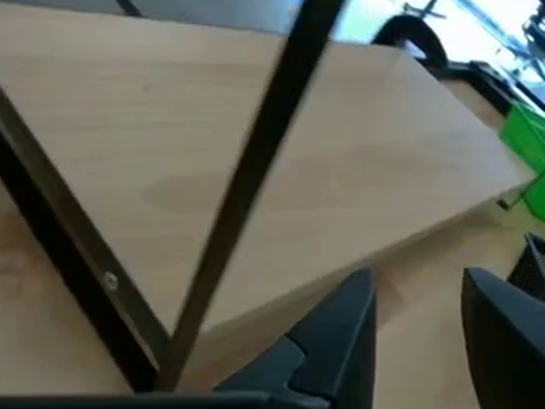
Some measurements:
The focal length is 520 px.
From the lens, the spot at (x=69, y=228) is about 218 millimeters away.
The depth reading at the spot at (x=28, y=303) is 216 millimeters.
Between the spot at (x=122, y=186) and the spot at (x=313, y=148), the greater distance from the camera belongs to the spot at (x=313, y=148).
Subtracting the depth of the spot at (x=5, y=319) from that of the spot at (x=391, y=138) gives 164 millimeters.
